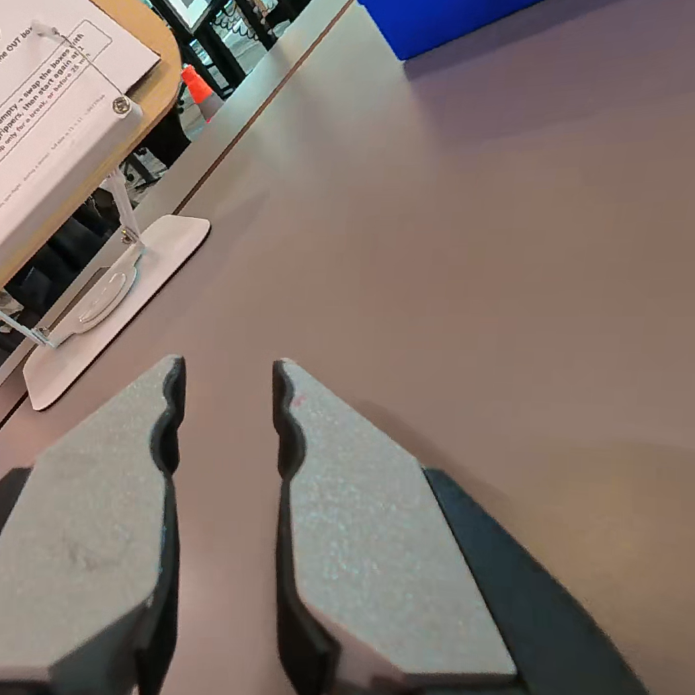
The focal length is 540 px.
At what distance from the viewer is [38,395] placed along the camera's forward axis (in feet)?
1.430

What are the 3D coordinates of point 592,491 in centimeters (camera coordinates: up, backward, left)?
(-4.0, -15.8, -6.2)

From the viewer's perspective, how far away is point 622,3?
33.4 centimetres

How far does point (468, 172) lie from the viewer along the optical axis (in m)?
0.303

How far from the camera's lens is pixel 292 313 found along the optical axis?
0.994 ft

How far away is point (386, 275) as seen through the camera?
11.02 inches

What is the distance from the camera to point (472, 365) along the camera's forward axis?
0.210m

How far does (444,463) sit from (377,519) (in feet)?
0.346

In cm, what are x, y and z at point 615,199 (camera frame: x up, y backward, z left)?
(5.1, -23.4, -9.3)

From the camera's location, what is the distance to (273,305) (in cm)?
32.3

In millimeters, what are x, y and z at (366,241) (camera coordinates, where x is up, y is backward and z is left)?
(54, -312, -6)

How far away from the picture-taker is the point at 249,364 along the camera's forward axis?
292 mm

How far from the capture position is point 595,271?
0.214 metres

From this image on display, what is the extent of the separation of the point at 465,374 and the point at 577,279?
0.049 m
